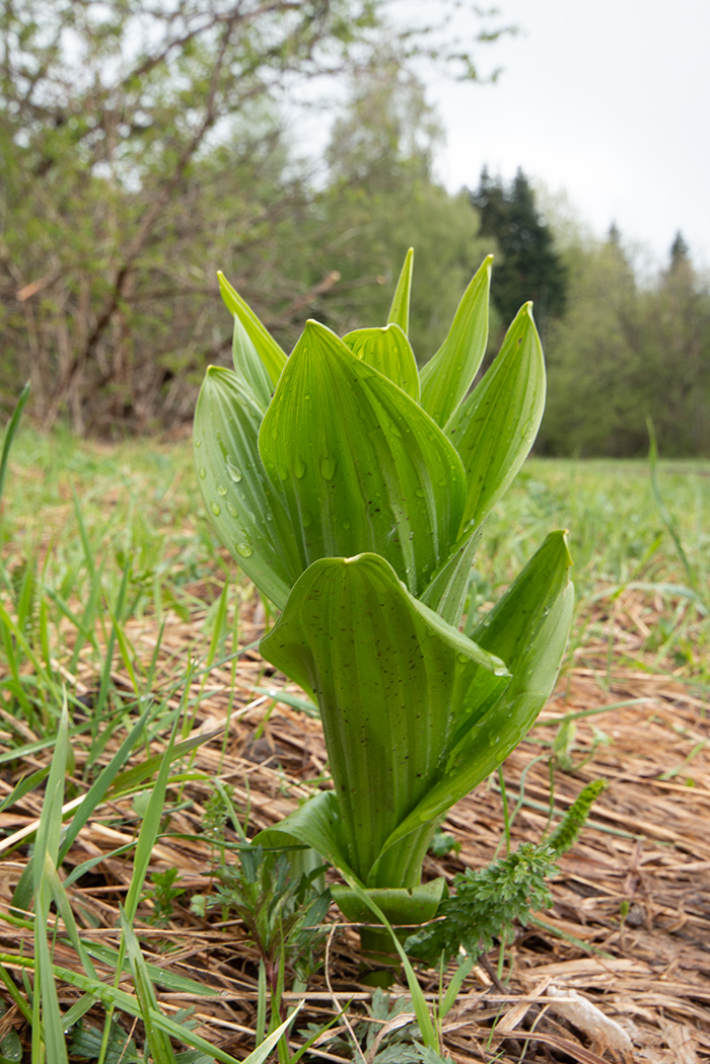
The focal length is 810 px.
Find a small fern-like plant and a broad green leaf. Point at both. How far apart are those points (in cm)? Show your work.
Small fern-like plant: at (501, 893), depth ≈ 34.2 cm
Broad green leaf: at (378, 692), depth ≈ 33.7 cm
Offset in the image plane ≈ 10.1 cm
Depth offset = 34.2 - 33.7 = 0.5 cm
Straight-line distance = sqrt(offset in the image plane^2 + depth offset^2) = sqrt(10.1^2 + 0.5^2) = 10.1 cm
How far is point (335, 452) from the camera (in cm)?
32.8
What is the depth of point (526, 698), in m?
0.350
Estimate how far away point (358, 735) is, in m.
0.348
